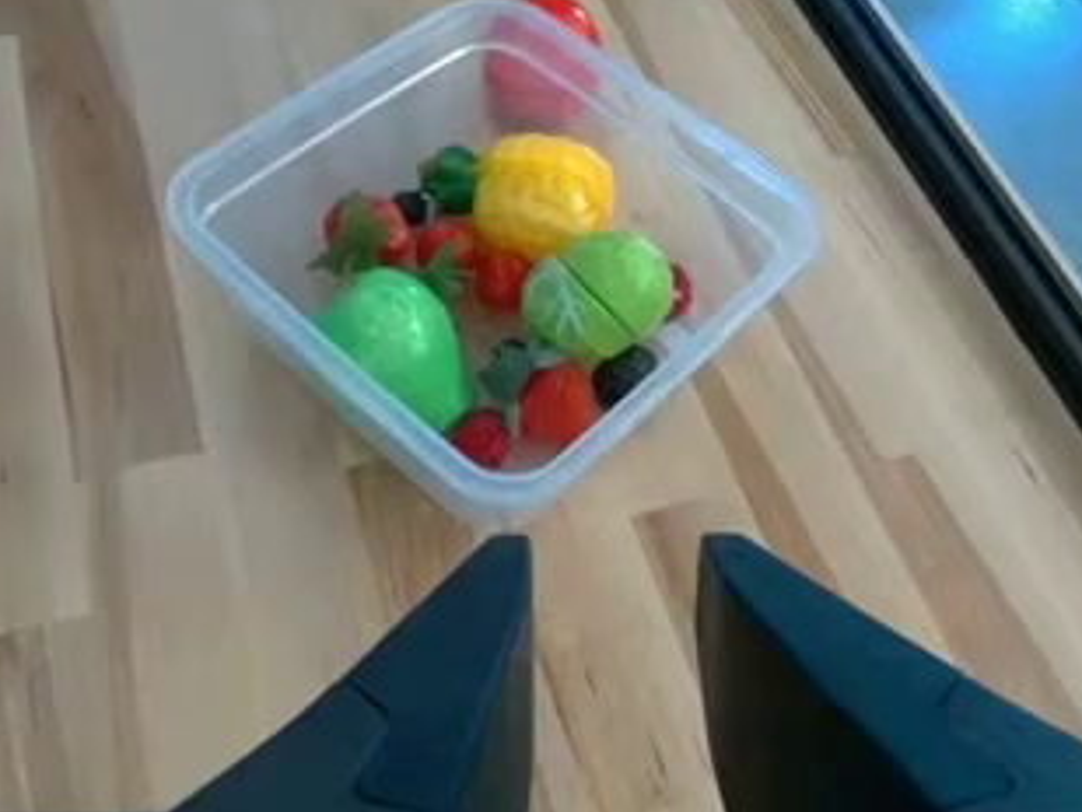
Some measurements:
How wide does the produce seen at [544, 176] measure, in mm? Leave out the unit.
50
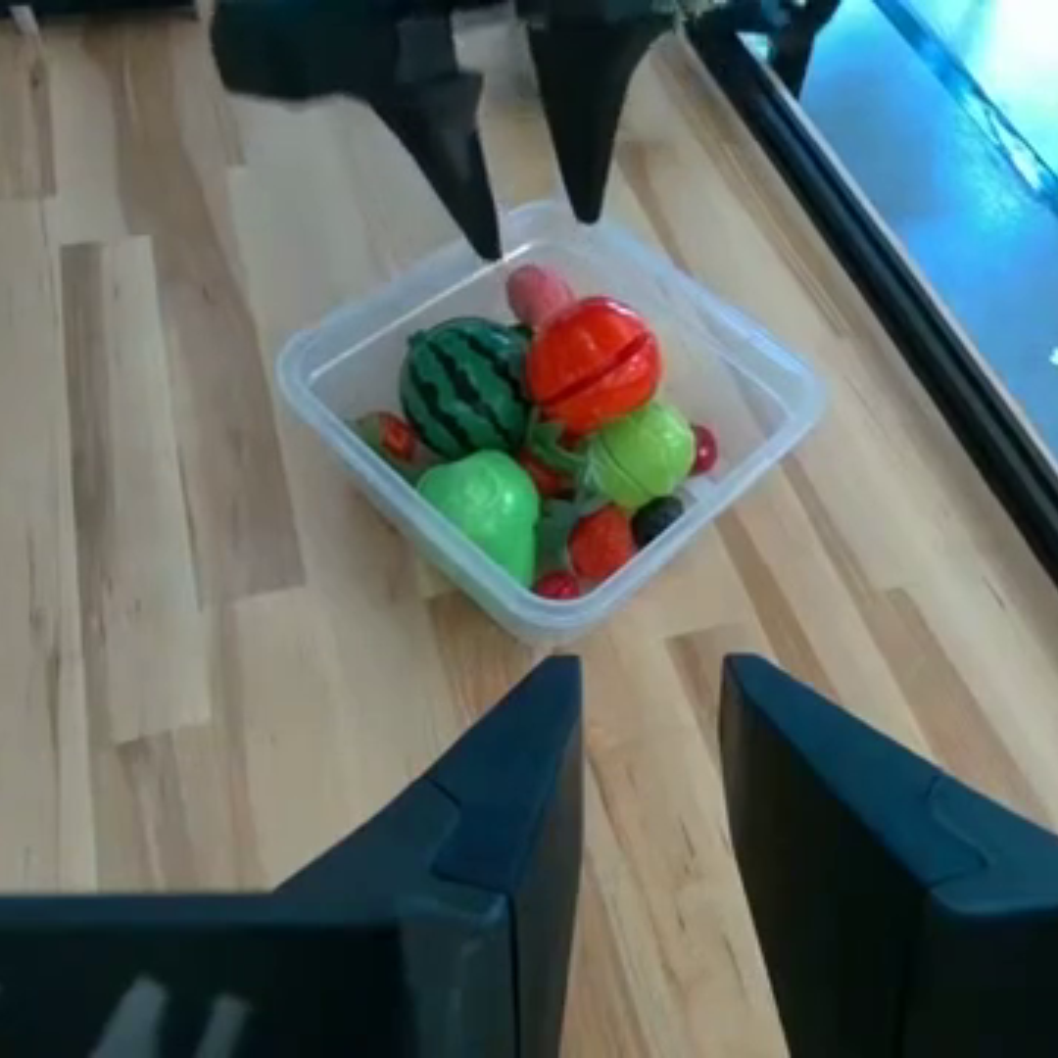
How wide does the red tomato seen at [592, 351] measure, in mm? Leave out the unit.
54
